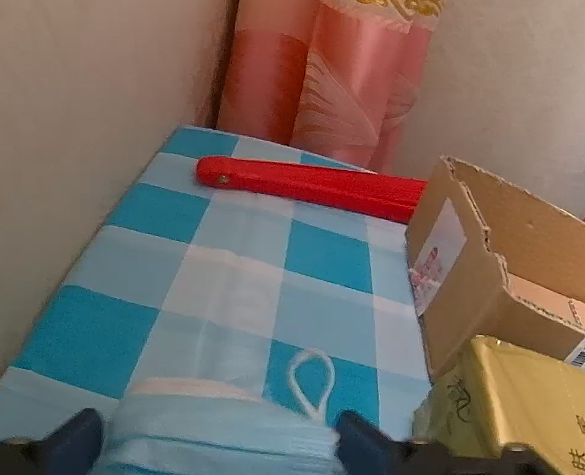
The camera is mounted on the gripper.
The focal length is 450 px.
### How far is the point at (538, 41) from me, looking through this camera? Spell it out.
ninety-one centimetres

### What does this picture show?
It shows a blue and white checked surface with a light blue face mask, a long red object, an open cardboard box and a gold-coloured item on it.

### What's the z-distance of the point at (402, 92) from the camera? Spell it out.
fifty-five centimetres

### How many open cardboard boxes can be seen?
Just one

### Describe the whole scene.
A surface with a blue and white checked covering stands against plain, pale walls, with a pink curtain hanging behind it. A light blue face mask lies at the front between dark, blurry shapes at the bottom edge, and a long red object lies towards the back. On the right are an open brown cardboard box and a shiny gold-coloured item in front of it.

